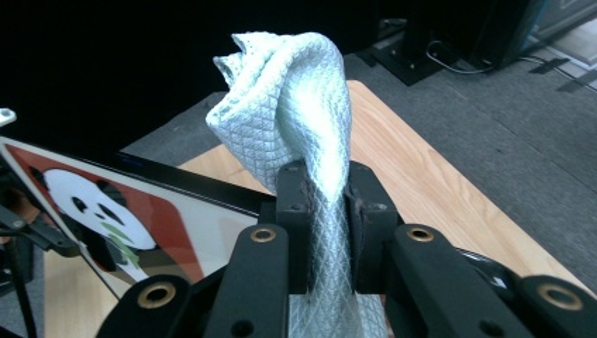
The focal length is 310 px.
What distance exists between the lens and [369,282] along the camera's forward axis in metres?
0.080

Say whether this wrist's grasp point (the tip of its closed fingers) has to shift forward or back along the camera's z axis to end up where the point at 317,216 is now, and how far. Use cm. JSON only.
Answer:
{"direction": "back", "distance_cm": 2.6}

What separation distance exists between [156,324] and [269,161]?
59 mm

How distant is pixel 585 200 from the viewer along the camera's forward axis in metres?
1.008

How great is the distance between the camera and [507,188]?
1.076m

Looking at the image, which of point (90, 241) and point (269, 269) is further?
point (90, 241)

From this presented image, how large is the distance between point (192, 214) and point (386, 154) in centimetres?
38.1

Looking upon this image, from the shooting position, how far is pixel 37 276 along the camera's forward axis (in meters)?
1.187

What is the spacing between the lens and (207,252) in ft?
0.493

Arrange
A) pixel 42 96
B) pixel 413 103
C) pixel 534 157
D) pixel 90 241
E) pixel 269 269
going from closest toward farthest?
pixel 269 269
pixel 90 241
pixel 42 96
pixel 534 157
pixel 413 103

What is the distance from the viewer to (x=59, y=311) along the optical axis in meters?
0.419

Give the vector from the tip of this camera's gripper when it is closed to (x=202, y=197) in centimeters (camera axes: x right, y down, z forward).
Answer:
(-4.9, 0.5, 1.5)

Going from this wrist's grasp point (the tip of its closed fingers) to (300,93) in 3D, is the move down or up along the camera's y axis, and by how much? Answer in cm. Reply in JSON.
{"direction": "up", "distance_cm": 3.0}

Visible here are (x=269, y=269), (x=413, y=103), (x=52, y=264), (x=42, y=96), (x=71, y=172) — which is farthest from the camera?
(x=413, y=103)

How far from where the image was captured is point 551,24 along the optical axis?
133.3 centimetres

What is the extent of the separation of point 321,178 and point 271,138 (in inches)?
0.80

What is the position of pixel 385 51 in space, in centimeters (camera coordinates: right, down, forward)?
(44.3, -59.5, 154.3)

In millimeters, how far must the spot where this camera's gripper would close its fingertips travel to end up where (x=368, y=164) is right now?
366

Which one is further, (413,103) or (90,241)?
(413,103)

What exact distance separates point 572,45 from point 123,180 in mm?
1892

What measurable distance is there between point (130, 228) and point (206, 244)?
6.5 centimetres

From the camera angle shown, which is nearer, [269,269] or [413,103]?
[269,269]

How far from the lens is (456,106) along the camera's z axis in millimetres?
1303

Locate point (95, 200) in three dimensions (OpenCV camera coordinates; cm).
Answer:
(-12.3, 1.9, 18.4)

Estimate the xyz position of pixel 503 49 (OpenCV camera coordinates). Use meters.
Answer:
(0.846, -0.489, 1.247)

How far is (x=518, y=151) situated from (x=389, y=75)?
641 mm

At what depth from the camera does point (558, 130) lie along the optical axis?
45.82 inches
